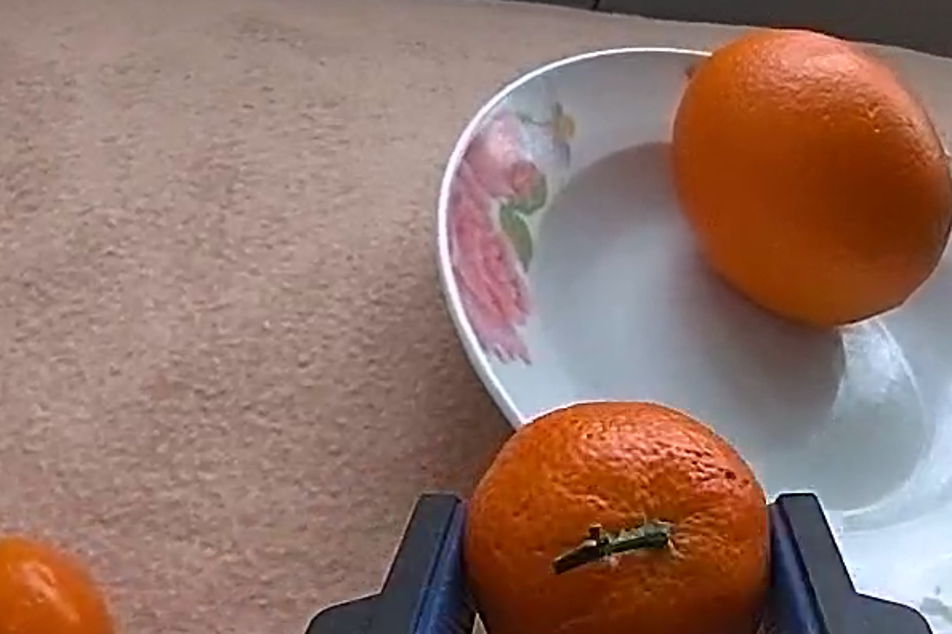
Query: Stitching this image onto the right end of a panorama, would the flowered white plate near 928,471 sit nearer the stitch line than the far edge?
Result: No
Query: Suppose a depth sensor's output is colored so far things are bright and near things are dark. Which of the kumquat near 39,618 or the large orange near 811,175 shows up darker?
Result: The kumquat
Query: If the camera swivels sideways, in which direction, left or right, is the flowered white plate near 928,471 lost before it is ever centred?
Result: Left
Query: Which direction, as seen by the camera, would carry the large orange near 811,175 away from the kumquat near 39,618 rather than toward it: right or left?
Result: Right
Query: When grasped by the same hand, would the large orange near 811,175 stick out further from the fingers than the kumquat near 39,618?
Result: Yes
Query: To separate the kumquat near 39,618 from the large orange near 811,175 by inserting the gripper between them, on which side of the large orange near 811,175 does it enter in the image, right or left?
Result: Left
